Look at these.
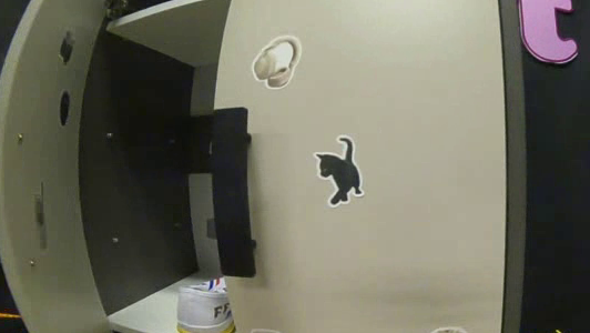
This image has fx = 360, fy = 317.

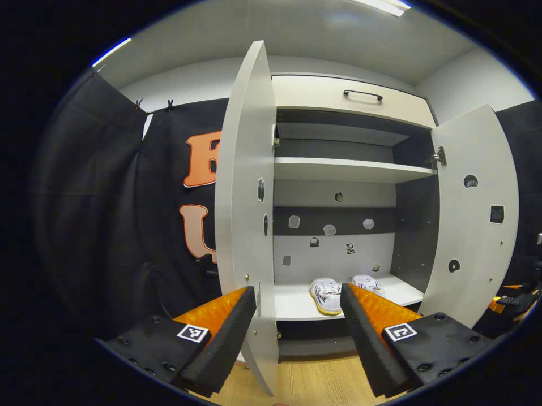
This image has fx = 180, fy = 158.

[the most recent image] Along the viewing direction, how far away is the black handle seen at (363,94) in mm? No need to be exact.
397
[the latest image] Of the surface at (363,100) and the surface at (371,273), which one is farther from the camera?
surface at (371,273)
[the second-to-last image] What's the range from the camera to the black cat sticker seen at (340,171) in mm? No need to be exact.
281
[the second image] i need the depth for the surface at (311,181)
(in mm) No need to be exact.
688
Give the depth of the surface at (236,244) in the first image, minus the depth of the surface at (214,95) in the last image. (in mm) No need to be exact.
-663
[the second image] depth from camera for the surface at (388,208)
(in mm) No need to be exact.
646
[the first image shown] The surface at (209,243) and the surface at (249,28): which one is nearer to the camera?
surface at (249,28)
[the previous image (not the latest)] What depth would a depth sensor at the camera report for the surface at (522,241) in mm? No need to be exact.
235
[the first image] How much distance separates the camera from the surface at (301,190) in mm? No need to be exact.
291
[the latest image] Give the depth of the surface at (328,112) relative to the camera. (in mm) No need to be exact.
423
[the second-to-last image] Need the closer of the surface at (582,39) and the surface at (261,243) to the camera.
surface at (261,243)
